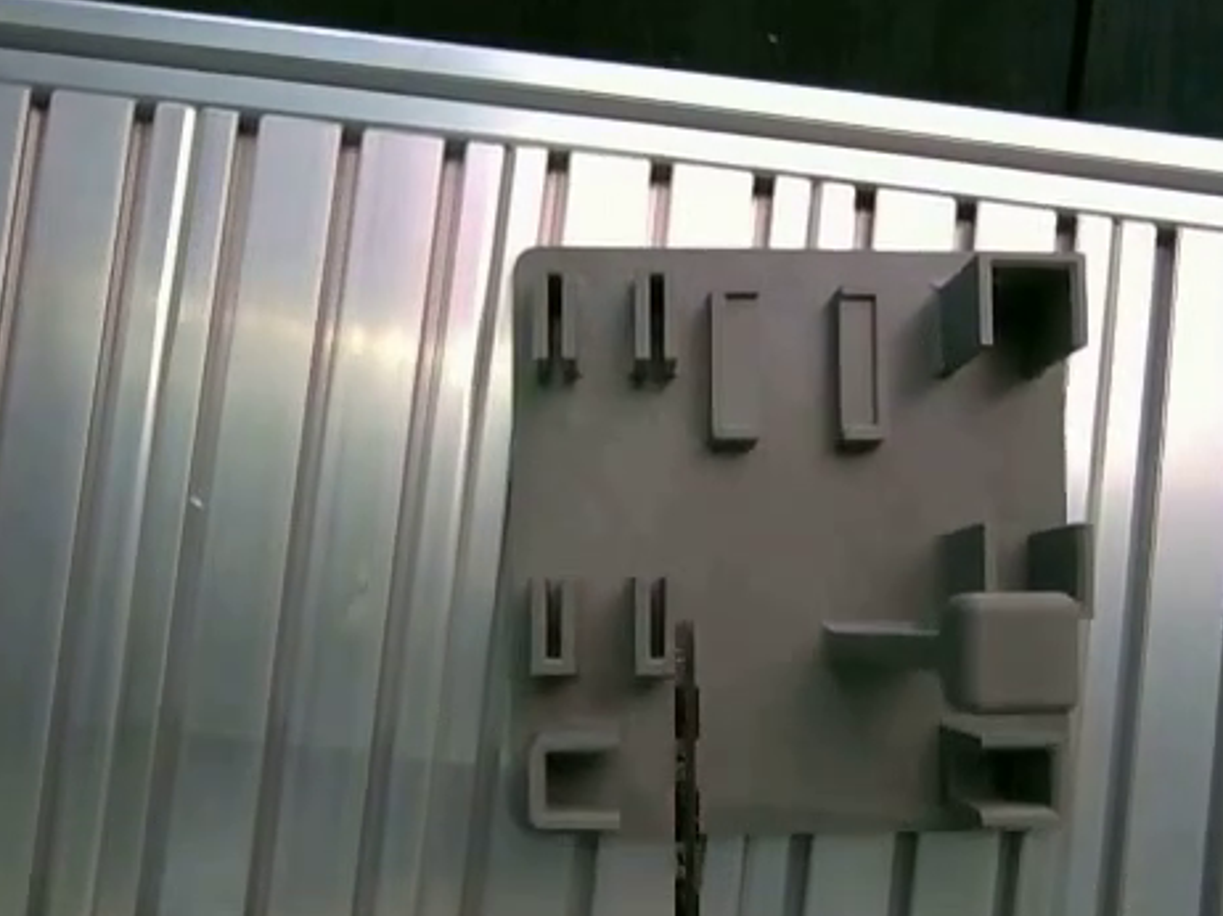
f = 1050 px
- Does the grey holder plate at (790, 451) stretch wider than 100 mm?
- Yes.
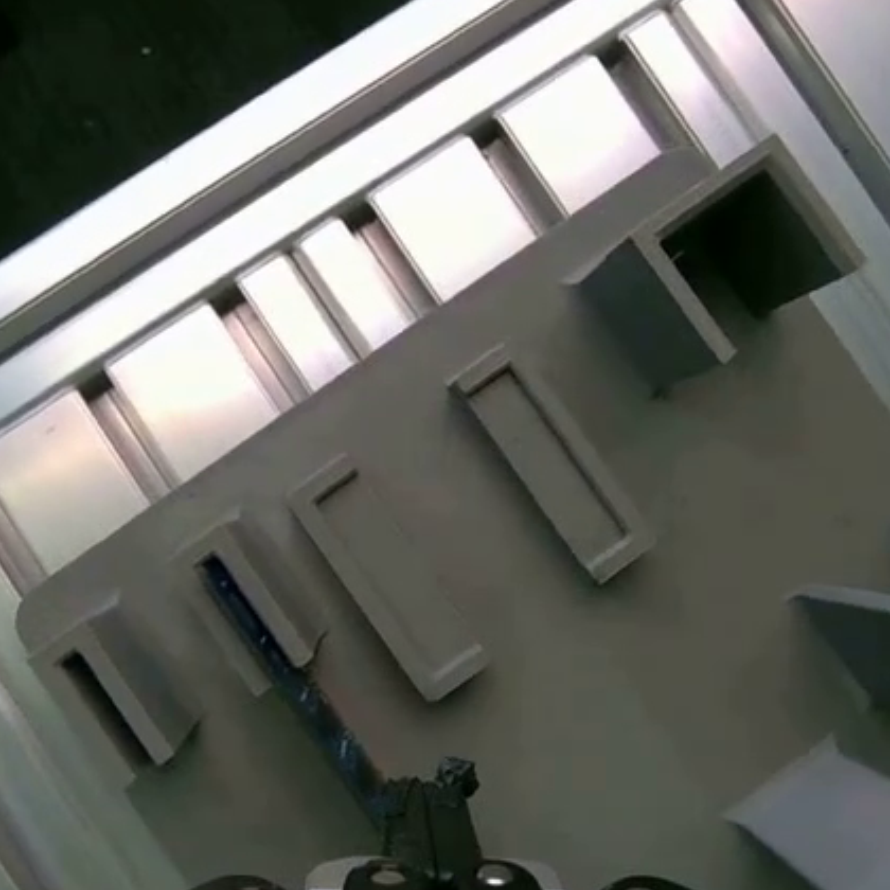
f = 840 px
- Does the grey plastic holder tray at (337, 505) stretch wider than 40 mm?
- No.
